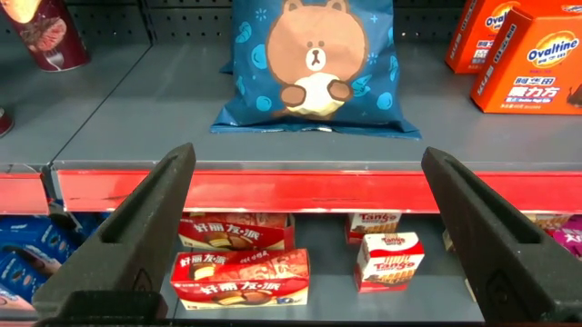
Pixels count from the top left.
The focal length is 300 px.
(1) Distance, the point at x=417, y=32 to the bear bag at pixel x=313, y=63? Reply in plain English.
Solution: About 0.31 m apart.
(2) What's the z-distance of the point at x=80, y=226 from the camera? Reply in plain English.
Solution: I'd say 0.66 m.
(3) delta depth the point at x=416, y=306 vs the point at x=248, y=110? Reply in plain English.
Solution: About 0.29 m.
(4) Give me the range from the camera to the point at x=195, y=227. Reply in plain English.
Solution: It's about 0.62 m away.
(5) Find the distance between the bear bag at pixel x=313, y=63 and the camera. Reply in plain English.
Solution: I'd estimate 0.26 m.
(6) depth from camera for the point at x=124, y=232
Reply in plain English.
Solution: Roughly 0.08 m from the viewpoint.
(7) Which is nearer to us in this shot, the point at x=417, y=32 or the point at x=486, y=168? Reply in plain English.
Solution: That's the point at x=486, y=168.
(8) Based on this photo, what's the distance between the point at x=124, y=232 and the point at x=486, y=168? Reply in plain English.
Solution: Close to 0.31 m.
